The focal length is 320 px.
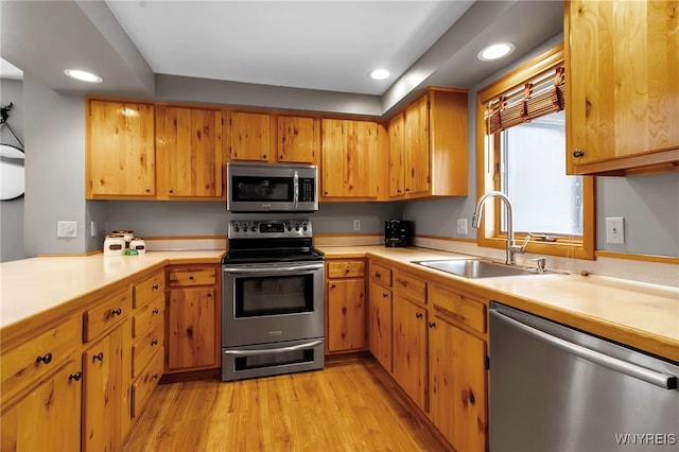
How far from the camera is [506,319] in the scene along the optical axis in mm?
1191

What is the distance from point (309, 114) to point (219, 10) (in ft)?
4.08

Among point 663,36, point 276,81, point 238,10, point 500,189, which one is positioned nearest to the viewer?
point 663,36

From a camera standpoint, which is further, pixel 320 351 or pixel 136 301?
pixel 320 351

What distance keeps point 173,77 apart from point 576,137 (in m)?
2.71

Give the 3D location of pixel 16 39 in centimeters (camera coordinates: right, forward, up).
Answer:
(-166, 164, 95)

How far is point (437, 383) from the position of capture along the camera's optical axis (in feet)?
5.47

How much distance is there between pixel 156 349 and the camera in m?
2.14

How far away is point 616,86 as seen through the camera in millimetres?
1099

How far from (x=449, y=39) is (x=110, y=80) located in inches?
87.5

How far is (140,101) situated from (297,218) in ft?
5.28

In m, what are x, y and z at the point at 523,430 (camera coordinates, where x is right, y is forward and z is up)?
(0.64, 1.12, -0.71)

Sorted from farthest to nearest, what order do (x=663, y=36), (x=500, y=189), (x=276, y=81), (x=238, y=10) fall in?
(x=276, y=81) → (x=500, y=189) → (x=238, y=10) → (x=663, y=36)

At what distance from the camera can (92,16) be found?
1526 millimetres

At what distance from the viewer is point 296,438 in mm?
1758

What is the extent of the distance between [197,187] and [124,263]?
89cm

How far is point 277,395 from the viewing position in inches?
86.4

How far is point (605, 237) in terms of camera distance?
4.72 ft

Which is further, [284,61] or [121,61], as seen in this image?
[284,61]

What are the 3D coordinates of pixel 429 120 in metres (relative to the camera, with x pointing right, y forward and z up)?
(0.66, 2.35, 0.78)

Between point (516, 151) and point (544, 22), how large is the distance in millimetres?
774

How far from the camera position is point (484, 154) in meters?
2.23

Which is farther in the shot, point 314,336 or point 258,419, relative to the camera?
point 314,336
